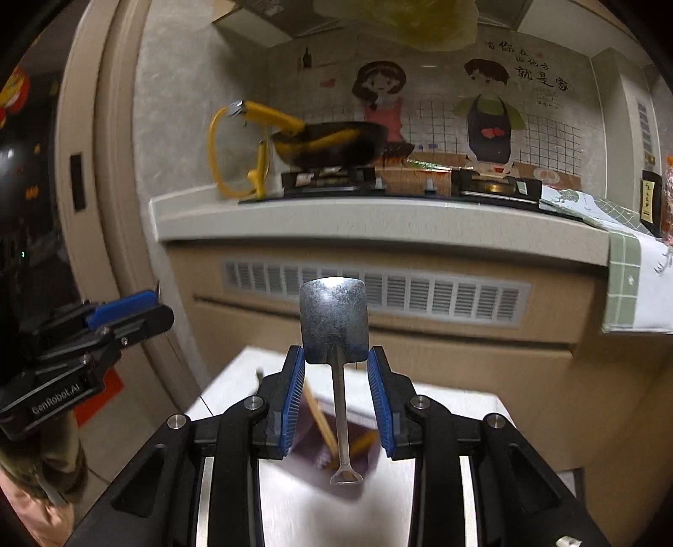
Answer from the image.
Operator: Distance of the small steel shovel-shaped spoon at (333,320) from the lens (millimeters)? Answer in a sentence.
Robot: The small steel shovel-shaped spoon at (333,320) sits about 116 millimetres away.
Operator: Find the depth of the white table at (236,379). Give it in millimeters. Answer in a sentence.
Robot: The camera is 488 millimetres from the white table at (236,379).
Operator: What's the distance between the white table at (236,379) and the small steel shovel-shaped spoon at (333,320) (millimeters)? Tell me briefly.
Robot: ~461 millimetres
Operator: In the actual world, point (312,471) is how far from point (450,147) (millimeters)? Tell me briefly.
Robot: Around 949 millimetres, point to point.
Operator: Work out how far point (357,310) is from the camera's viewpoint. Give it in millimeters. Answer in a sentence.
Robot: Point (357,310) sits about 120 millimetres away.
